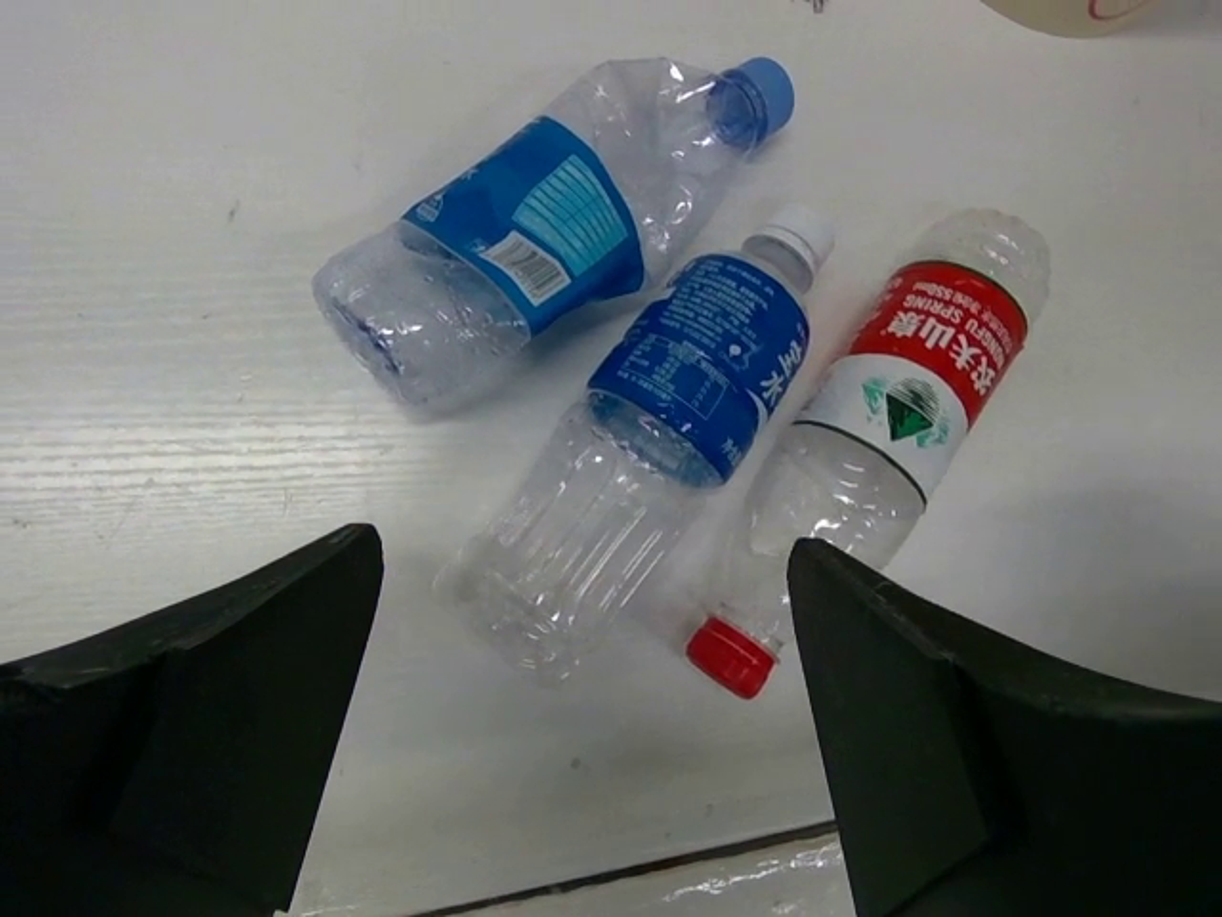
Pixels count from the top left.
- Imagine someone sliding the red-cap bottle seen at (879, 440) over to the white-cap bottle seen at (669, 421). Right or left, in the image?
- left
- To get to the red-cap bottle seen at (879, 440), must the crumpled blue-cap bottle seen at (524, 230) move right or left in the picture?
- right
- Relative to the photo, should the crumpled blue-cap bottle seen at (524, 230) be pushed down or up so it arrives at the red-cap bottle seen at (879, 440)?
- down
